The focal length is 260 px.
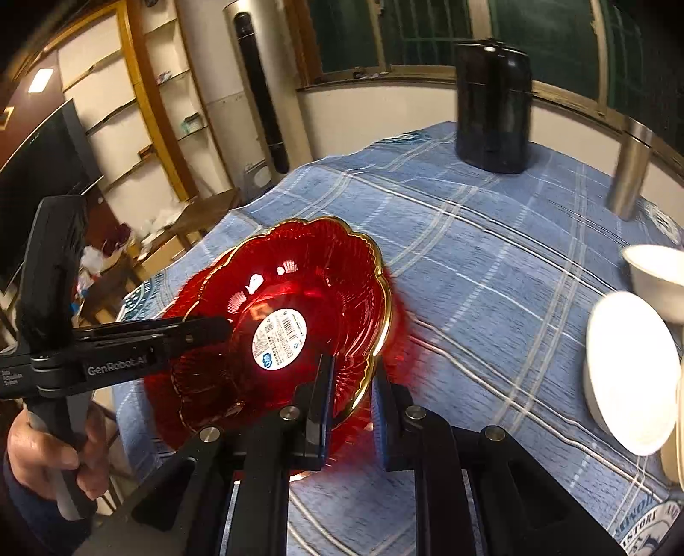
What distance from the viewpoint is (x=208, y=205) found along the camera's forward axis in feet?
3.859

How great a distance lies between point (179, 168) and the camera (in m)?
1.440

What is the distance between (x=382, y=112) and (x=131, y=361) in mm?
1754

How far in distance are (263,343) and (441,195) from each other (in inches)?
10.31

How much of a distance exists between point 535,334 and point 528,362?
0.094 ft

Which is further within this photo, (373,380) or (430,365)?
(430,365)

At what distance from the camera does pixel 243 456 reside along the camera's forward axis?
0.201 feet

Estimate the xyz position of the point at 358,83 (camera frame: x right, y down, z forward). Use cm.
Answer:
(6.0, -135.5, 129.1)

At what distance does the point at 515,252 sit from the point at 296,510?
29.2 centimetres

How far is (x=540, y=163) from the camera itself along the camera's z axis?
379mm

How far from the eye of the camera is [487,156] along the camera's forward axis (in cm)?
35.3

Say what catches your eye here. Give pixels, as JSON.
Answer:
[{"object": "white bowl", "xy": [658, 274]}, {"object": "steel flask", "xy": [631, 171]}, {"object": "white plate", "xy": [629, 377]}]

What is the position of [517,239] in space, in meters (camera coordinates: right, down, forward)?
(0.179, -0.058, 0.234)

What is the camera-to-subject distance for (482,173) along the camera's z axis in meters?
0.362

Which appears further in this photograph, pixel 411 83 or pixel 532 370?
pixel 411 83

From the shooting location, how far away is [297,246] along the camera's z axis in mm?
177

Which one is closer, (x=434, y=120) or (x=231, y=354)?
(x=231, y=354)

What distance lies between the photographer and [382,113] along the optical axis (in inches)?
53.64
